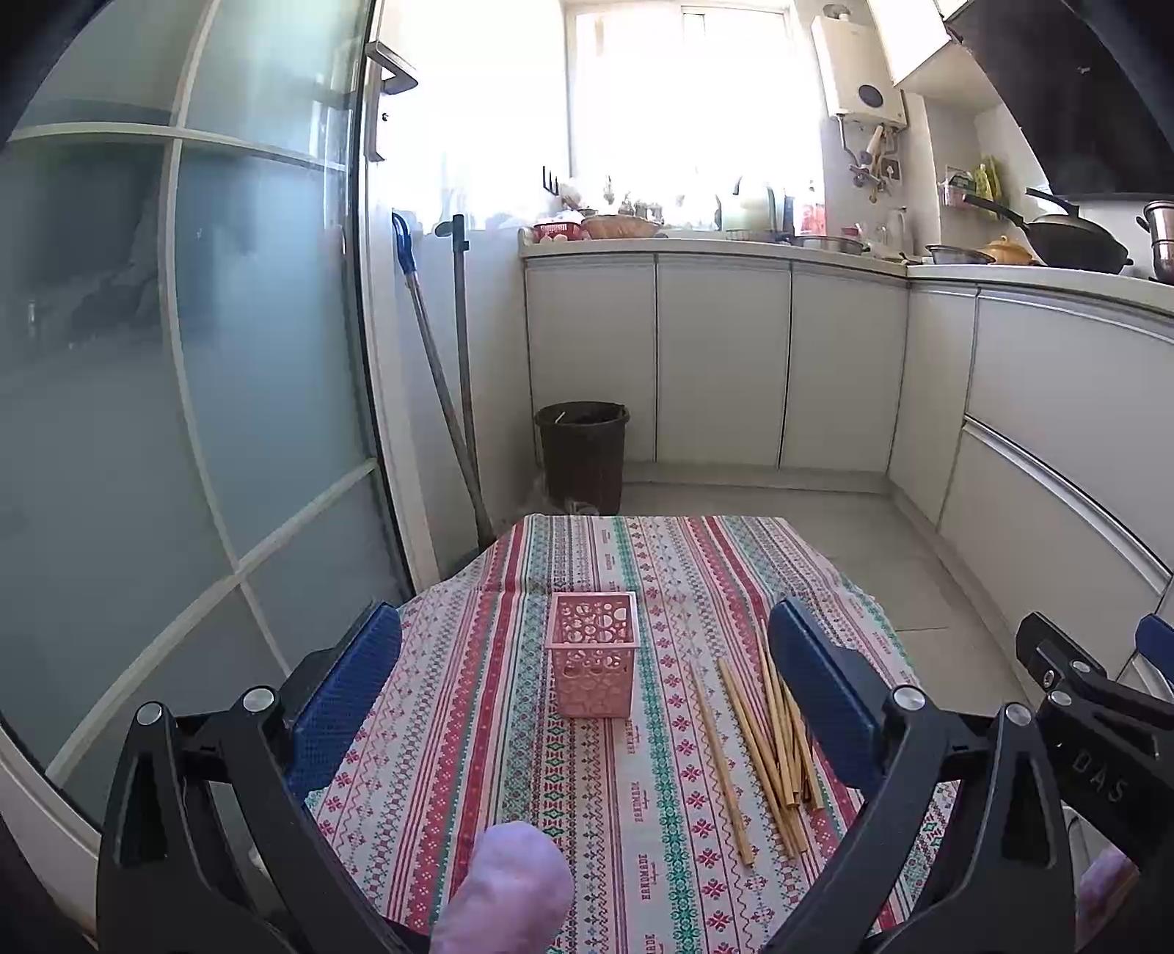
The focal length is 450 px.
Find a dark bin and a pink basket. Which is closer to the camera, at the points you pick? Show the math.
Dark bin: at (580, 432), depth ~ 113.9 cm
Pink basket: at (593, 627), depth ~ 42.1 cm
Depths: 42.1 < 113.9
Closer: pink basket
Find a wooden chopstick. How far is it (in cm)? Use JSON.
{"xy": [703, 704], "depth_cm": 39.3}
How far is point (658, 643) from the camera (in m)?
0.48
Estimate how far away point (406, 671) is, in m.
0.43
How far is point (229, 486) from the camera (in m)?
0.29
